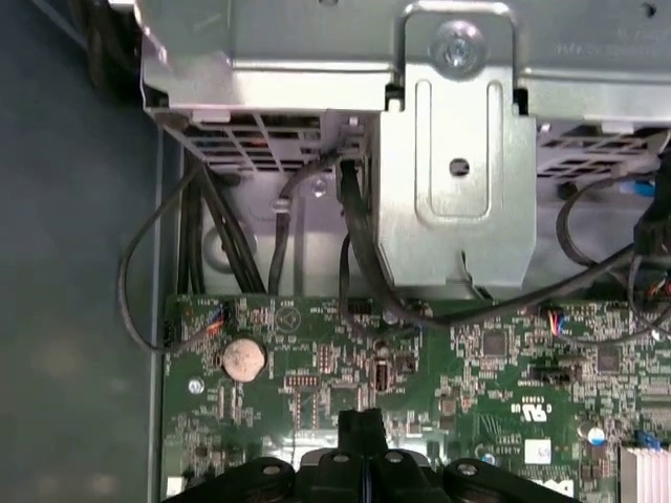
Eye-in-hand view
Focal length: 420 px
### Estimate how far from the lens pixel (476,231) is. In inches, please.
That's 4.9 in.

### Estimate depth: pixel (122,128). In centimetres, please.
It's roughly 16.2 cm from the lens.

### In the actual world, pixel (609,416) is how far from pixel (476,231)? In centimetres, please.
Roughly 15.2 cm.

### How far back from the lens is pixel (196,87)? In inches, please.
The depth is 5.0 in.

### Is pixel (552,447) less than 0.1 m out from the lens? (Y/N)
N

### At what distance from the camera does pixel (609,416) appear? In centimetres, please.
About 20.5 cm from the camera.

